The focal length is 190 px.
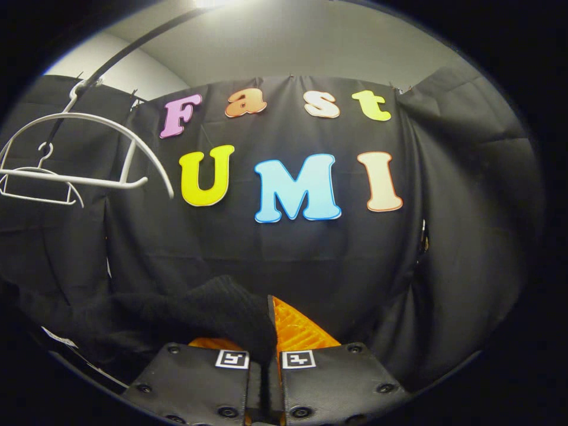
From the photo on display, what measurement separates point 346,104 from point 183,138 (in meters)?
0.906

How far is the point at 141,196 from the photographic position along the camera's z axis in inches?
31.49

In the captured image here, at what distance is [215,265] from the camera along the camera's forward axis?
28.50 inches

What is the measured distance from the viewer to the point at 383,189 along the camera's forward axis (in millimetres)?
741

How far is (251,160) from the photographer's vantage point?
806 mm

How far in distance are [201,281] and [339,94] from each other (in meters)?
1.264

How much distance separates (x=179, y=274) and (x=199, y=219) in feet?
0.974

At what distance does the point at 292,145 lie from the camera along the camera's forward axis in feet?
2.633

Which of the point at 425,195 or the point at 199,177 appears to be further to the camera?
the point at 199,177

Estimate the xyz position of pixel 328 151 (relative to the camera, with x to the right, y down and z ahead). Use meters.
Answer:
(0.203, -0.307, 0.788)

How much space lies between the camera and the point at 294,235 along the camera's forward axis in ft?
2.420

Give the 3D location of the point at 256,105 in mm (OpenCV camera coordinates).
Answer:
(-128, -643, 842)

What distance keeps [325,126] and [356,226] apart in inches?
21.28

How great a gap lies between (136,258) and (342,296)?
1014 mm

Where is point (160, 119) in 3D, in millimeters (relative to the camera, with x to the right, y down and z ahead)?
(-763, -692, 871)

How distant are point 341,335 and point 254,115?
1288 millimetres

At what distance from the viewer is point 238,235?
0.749 m

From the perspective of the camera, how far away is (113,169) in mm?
792

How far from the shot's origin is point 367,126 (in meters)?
0.789

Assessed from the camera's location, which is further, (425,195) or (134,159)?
(134,159)
